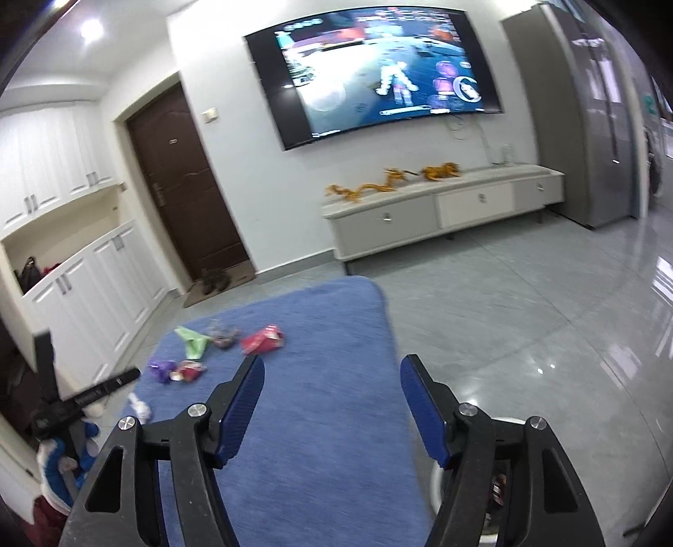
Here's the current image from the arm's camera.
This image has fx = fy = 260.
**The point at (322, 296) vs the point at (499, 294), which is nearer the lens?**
the point at (322, 296)

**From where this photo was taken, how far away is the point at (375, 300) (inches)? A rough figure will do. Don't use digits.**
nineteen inches

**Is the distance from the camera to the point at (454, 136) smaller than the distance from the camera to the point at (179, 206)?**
yes

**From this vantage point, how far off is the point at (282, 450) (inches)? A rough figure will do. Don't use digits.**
eleven inches

